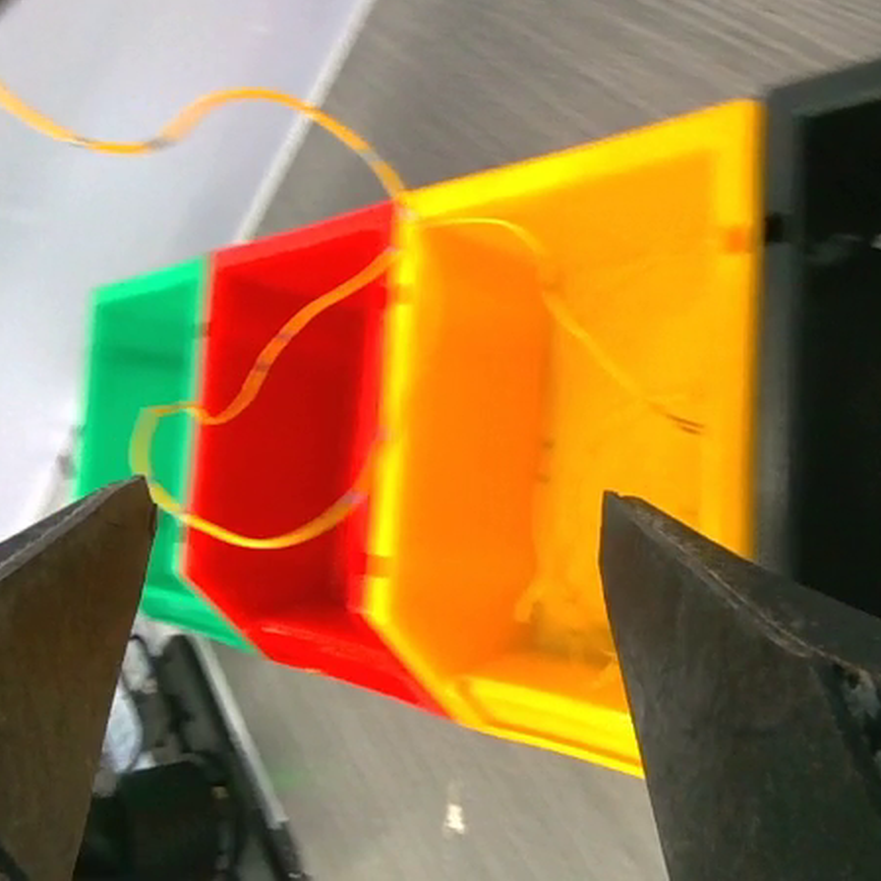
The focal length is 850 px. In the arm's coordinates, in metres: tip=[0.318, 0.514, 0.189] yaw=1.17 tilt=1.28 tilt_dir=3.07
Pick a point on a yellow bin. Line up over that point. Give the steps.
Yellow bin: pixel (520, 429)
Going straight down, the gripper lands at: (775, 557)
Error right in the image: about -0.079 m
Error up in the image: about 0.050 m
Image right, in the arm's axes = (cos(yaw), sin(yaw)) = (cos(1.17), sin(1.17)) = (0.390, 0.921)
Image up, in the arm's axes = (-sin(yaw), cos(yaw)) = (-0.921, 0.390)
Move = error right * image right + error up * image up = -0.079 * (0.390, 0.921) + 0.050 * (-0.921, 0.390) = (-0.077, -0.053) m
New position = tip + move = (0.318, 0.514) + (-0.077, -0.053) = (0.241, 0.461) m
Length of the move = sqrt((-0.077)^2 + (-0.053)^2) = 0.093 m
Already lined up (within 0.02 m)? 0.093 >= 0.02, so no
